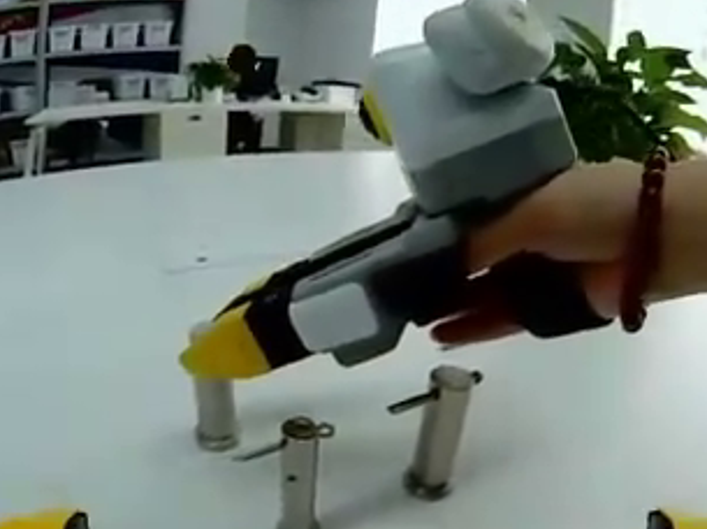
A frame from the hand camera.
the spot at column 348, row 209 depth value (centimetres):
69.5
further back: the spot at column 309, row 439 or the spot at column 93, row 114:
spot at column 93, row 114
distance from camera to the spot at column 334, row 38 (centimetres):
502.9
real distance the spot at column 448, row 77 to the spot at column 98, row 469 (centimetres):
23.8
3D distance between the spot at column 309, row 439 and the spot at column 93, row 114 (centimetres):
296.0
